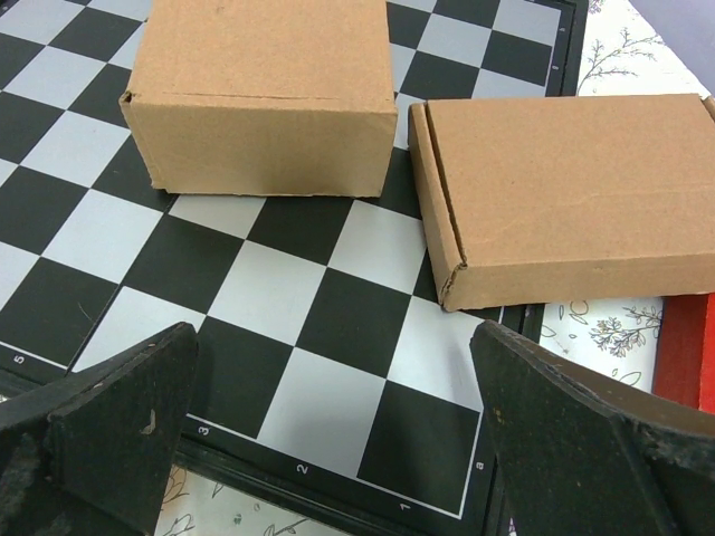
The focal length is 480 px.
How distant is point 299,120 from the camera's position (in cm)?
16.6

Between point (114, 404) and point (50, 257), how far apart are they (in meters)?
0.122

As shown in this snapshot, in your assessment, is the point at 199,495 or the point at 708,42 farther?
the point at 708,42

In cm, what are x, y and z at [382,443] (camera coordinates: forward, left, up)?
(16.4, -0.8, -6.0)

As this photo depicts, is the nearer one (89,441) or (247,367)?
(89,441)

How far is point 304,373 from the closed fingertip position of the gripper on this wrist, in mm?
32

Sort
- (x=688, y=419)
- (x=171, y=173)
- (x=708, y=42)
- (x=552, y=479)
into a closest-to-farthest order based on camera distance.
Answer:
(x=688, y=419)
(x=552, y=479)
(x=171, y=173)
(x=708, y=42)

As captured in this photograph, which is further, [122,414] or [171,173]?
[171,173]

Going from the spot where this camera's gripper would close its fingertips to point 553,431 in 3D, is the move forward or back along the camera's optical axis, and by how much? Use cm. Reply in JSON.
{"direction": "back", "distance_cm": 5.3}

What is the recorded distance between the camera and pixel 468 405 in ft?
0.568

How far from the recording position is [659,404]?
0.086m

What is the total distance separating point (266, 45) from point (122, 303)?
4.34 inches

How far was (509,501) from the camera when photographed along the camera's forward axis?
0.120 metres

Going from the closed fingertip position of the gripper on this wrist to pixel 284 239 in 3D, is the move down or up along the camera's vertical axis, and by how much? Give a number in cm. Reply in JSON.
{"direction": "up", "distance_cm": 3.2}

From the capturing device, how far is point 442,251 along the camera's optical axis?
0.176 m

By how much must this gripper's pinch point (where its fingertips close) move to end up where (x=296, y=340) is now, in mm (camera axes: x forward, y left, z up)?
(29, 15, -7)

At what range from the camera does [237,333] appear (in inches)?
6.98

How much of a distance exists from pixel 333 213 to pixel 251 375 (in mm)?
76

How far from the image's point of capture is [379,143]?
17.8 centimetres

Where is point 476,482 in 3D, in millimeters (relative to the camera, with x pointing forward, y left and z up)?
(161, -39, -71)

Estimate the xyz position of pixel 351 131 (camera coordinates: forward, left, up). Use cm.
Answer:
(17.2, 0.2, 4.8)

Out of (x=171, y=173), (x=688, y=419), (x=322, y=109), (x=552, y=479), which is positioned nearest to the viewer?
(x=688, y=419)

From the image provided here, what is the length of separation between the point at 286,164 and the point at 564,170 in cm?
10.9

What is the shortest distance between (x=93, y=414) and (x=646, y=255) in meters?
0.178

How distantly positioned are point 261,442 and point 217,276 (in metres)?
0.066

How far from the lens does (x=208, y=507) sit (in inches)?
6.58

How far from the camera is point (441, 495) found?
15.8 cm
